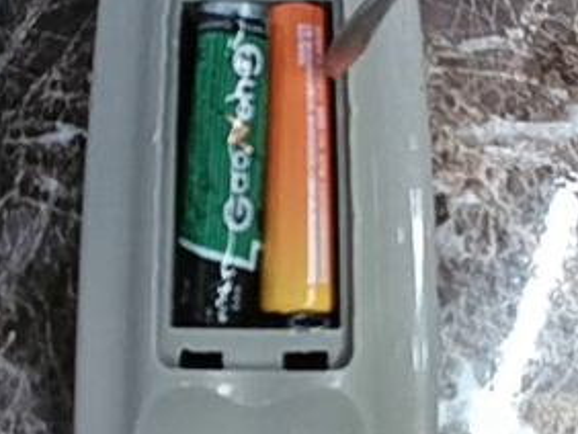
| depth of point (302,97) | 92 millimetres |
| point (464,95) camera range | 121 millimetres |
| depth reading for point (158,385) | 83 millimetres |
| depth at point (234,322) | 87 millimetres |
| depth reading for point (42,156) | 110 millimetres |
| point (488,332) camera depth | 113 millimetres |
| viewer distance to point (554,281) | 116 millimetres |
